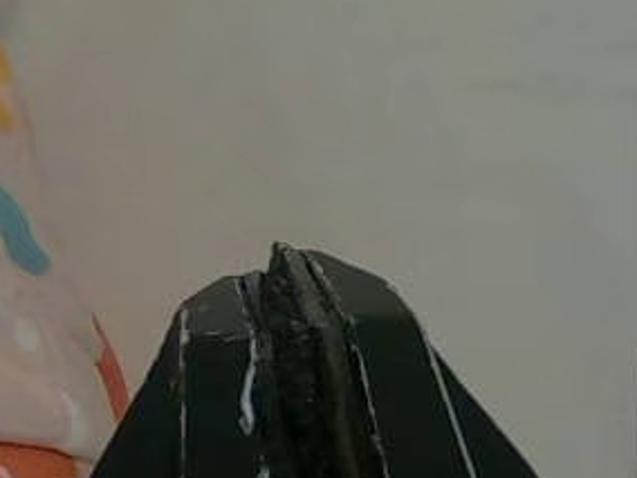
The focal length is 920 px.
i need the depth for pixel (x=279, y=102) 36.6 cm.
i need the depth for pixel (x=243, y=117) 36.3 cm.
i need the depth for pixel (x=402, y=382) 7.5 cm.
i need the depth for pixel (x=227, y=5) 38.9 cm.
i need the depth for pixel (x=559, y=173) 34.6 cm.
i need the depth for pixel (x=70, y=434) 21.3 cm.
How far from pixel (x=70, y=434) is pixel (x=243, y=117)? 18.0 cm.
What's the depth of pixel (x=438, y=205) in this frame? 34.3 cm.
